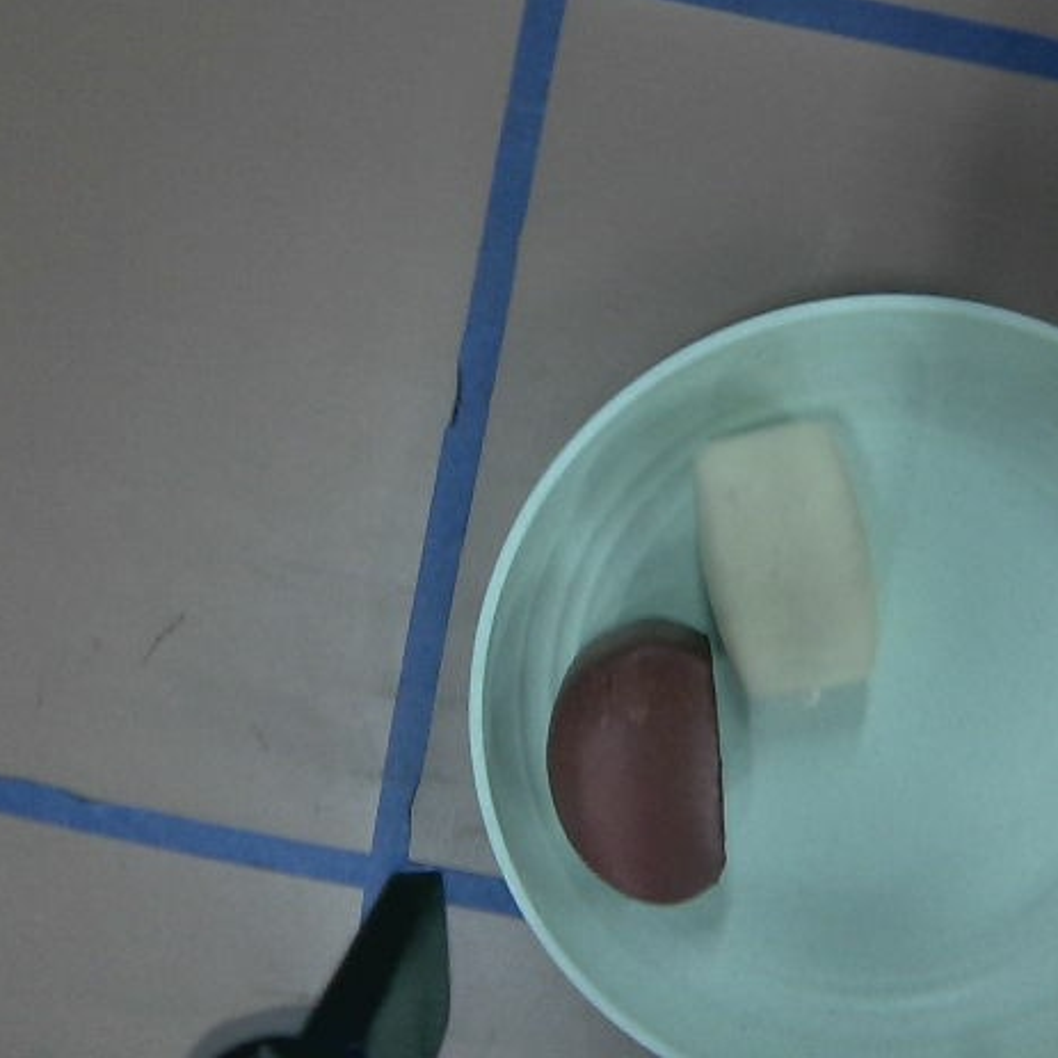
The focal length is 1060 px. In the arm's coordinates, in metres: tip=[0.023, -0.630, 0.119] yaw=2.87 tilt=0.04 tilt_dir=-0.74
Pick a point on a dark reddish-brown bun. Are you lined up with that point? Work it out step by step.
Dark reddish-brown bun: at (640, 764)
Spot straight below the gripper: (742, 695)
Offset right in the image ≈ -0.024 m
Offset up in the image ≈ -0.005 m
Image right, in the arm's axes = (cos(yaw), sin(yaw)) = (cos(2.87), sin(2.87)) = (-0.963, 0.268)
Image up, in the arm's axes = (-sin(yaw), cos(yaw)) = (-0.268, -0.963)
Move = offset right × image right + offset up × image up = -0.024 × (-0.963, 0.268) + (-0.005) × (-0.268, -0.963) = (0.024, -0.002) m
Target = tip + move = (0.023, -0.630) + (0.024, -0.002) = (0.047, -0.632) m
Distance to move = √(0.024² + (-0.002)²) = 0.024 m
Lined up (within 0.02 m)? 0.024 ≥ 0.02, so no
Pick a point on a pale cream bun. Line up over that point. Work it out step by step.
Pale cream bun: at (791, 556)
Spot straight below the gripper: (742, 695)
Offset right in the image ≈ 0.012 m
Offset up in the image ≈ 0.038 m
Image right, in the arm's axes = (cos(yaw), sin(yaw)) = (cos(2.87), sin(2.87)) = (-0.963, 0.268)
Image up, in the arm's axes = (-sin(yaw), cos(yaw)) = (-0.268, -0.963)
Move = offset right × image right + offset up × image up = 0.012 × (-0.963, 0.268) + 0.038 × (-0.268, -0.963) = (-0.022, -0.033) m
Target = tip + move = (0.023, -0.630) + (-0.022, -0.033) = (0.001, -0.663) m
Distance to move = √((-0.022)² + (-0.033)²) = 0.040 m
Already lined up (within 0.02 m)? 0.040 ≥ 0.02, so no
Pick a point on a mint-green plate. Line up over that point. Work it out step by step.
Mint-green plate: at (1038, 716)
Spot straight below the gripper: (742, 695)
Offset right in the image ≈ 0.076 m
Offset up in the image ≈ -0.005 m
Image right, in the arm's axes = (cos(yaw), sin(yaw)) = (cos(2.87), sin(2.87)) = (-0.963, 0.268)
Image up, in the arm's axes = (-sin(yaw), cos(yaw)) = (-0.268, -0.963)
Move = offset right × image right + offset up × image up = 0.076 × (-0.963, 0.268) + (-0.005) × (-0.268, -0.963) = (-0.072, 0.025) m
Target = tip + move = (0.023, -0.630) + (-0.072, 0.025) = (-0.049, -0.605) m
Distance to move = √((-0.072)² + 0.025²) = 0.076 m
Already lined up (within 0.02 m)? 0.076 ≥ 0.02, so no
